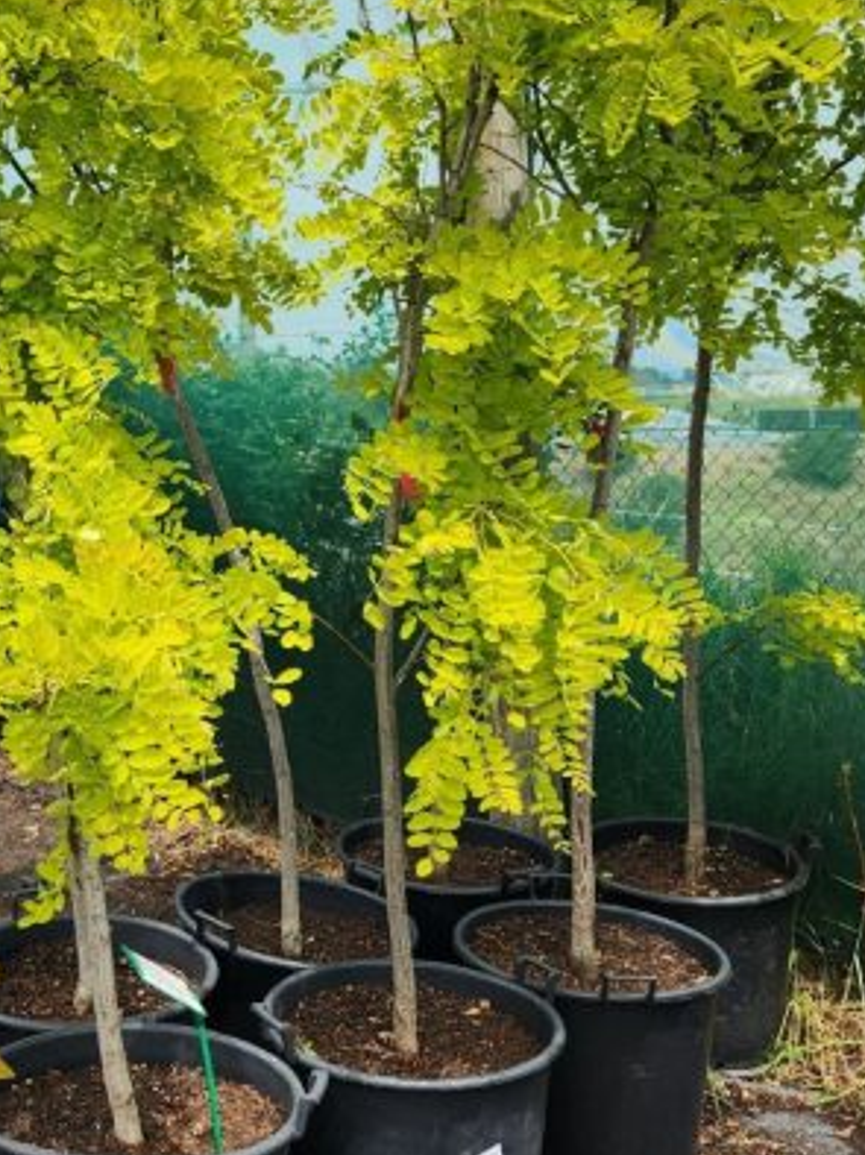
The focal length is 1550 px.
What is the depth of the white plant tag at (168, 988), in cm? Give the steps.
Endpoints: (121, 949), (205, 1018)
Real size ≈ 15.3 cm
Size in the image = √((205 - 121)² + (1018 - 949)²) = 109 px
Depth = focal length × real size / size in the image = 1550 × 15.3 / 109 = 217.6 cm
